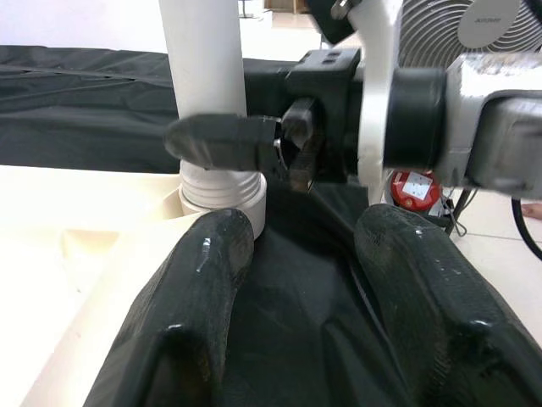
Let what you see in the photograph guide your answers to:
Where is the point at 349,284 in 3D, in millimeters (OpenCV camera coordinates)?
(43, 50, 199)

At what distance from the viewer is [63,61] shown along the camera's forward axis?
461 millimetres

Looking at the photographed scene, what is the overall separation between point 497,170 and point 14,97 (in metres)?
0.448

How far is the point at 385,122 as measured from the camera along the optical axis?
0.428 feet

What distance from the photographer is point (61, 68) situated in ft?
1.439

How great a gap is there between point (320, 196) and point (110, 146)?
0.632 ft

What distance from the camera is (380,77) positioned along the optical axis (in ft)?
0.413

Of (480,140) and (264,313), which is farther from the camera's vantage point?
(264,313)

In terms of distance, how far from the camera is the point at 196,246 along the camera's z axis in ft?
0.230

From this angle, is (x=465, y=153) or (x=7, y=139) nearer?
(x=465, y=153)

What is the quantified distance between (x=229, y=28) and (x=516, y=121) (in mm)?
113

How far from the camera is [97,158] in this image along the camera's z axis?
289mm

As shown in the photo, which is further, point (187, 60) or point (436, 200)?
point (436, 200)

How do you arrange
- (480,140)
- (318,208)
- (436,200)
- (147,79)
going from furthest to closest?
(436,200) → (147,79) → (318,208) → (480,140)

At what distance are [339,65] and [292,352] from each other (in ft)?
0.429

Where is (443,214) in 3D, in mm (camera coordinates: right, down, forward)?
(535, 50, 1083)

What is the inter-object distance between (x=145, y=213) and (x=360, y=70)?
0.138 m

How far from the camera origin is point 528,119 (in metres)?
0.109

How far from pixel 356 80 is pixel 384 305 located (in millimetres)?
91

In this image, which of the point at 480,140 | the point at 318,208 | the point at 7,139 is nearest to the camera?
the point at 480,140

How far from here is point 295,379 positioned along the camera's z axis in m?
0.153

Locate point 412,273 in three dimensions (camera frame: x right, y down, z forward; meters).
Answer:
(0.027, 0.014, 0.066)

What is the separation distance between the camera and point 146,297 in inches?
2.44
